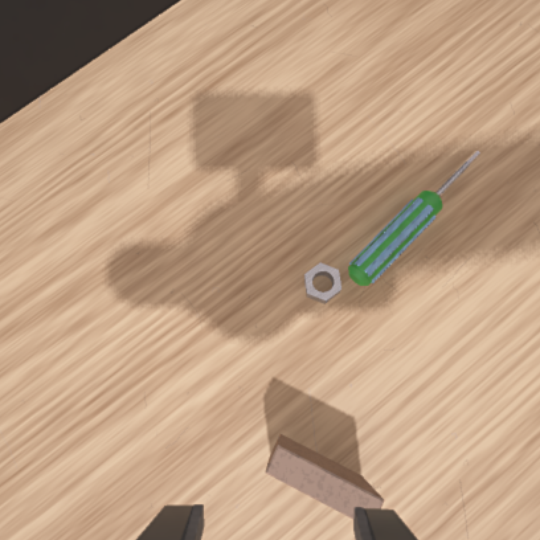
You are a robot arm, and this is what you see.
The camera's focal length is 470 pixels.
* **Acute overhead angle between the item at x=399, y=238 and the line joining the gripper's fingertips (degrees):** 46
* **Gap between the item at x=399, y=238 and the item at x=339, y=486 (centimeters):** 9
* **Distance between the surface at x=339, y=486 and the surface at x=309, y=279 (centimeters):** 11
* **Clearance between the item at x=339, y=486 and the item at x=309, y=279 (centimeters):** 8
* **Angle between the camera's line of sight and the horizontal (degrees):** 75
